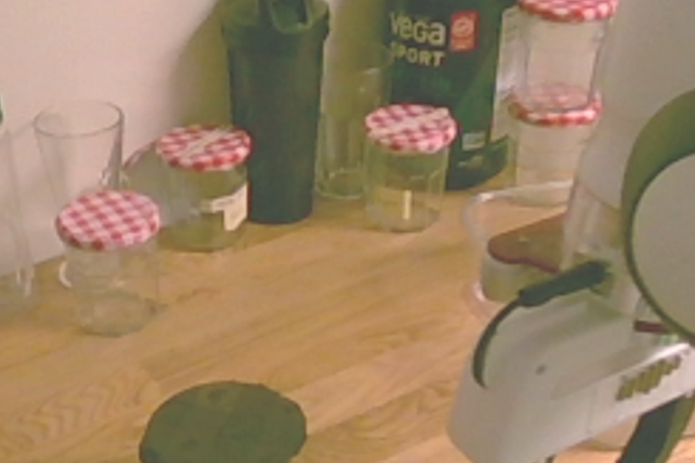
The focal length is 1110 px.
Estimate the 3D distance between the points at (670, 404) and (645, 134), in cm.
19.2
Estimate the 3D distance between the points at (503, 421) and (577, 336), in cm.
4.9
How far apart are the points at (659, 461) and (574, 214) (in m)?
0.182
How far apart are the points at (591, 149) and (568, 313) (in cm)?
7.4
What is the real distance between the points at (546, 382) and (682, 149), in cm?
16.0
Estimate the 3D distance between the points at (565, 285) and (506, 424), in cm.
6.7
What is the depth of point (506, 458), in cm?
51.7
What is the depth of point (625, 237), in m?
0.480
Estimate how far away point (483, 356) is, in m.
0.493
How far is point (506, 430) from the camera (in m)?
0.505
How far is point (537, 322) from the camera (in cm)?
49.5
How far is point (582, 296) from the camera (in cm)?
50.3
